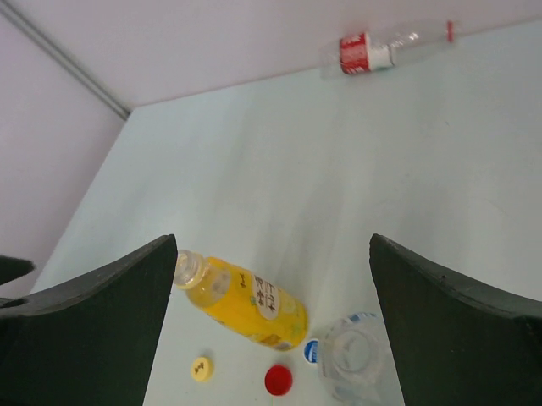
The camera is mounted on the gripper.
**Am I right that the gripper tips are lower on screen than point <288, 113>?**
Yes.

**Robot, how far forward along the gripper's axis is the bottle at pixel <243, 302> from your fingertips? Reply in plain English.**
The gripper's remaining advance to be level with the bottle at pixel <243, 302> is 0.042 m.

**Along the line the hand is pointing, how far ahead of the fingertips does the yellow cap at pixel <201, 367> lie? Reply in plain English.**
Along the gripper's pointing direction, the yellow cap at pixel <201, 367> lies ahead of the fingertips by 0.027 m.

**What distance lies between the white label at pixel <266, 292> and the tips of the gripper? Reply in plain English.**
The distance from the fingertips to the white label at pixel <266, 292> is 0.200 m.

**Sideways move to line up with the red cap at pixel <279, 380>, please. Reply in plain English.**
The off-center distance of the red cap at pixel <279, 380> from the gripper centerline is 0.007 m to the right.

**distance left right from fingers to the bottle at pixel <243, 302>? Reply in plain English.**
I need to move sideways to line up with the bottle at pixel <243, 302>, and the move is 0.028 m to the left.

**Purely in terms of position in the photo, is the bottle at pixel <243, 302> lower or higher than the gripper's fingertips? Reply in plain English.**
The bottle at pixel <243, 302> is lower in the photo.

